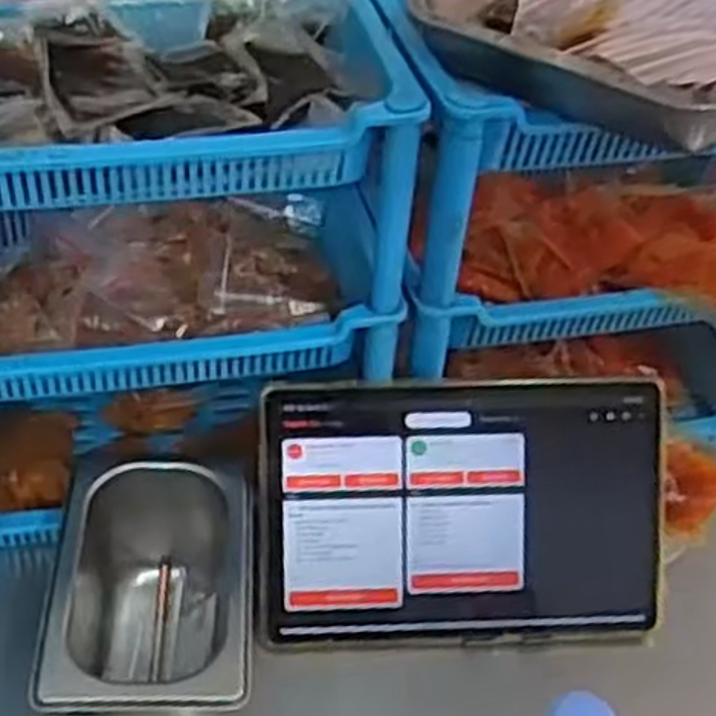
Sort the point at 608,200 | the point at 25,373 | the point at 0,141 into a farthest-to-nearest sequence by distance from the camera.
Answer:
the point at 608,200
the point at 25,373
the point at 0,141

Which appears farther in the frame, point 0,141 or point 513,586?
point 513,586

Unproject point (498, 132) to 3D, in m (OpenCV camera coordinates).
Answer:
(0.078, -0.126, 0.588)

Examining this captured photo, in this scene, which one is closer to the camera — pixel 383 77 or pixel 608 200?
pixel 383 77

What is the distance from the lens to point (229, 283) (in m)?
0.69

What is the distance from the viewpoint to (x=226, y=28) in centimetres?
65.3

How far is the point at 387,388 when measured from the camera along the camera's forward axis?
25.81 inches

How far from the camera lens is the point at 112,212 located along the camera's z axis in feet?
2.29

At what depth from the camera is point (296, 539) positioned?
659 millimetres

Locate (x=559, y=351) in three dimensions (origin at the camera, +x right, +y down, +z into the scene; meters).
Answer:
(0.160, -0.005, 0.847)

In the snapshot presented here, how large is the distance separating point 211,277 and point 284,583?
7.93 inches

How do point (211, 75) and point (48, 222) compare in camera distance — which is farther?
point (48, 222)

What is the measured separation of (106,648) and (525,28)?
0.44m

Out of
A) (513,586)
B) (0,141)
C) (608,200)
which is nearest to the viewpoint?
(0,141)

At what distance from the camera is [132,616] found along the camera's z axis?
2.199 ft

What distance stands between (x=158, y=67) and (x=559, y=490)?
14.19 inches

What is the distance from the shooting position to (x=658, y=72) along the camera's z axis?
0.51 m

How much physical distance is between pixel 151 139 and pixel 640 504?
37.8 centimetres

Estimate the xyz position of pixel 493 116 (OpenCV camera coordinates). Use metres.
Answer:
(0.072, -0.128, 0.560)

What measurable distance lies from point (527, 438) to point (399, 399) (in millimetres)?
85

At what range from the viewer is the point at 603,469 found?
67.5 cm

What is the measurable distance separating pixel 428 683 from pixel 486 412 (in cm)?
17.4

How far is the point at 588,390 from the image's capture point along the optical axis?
66.8cm
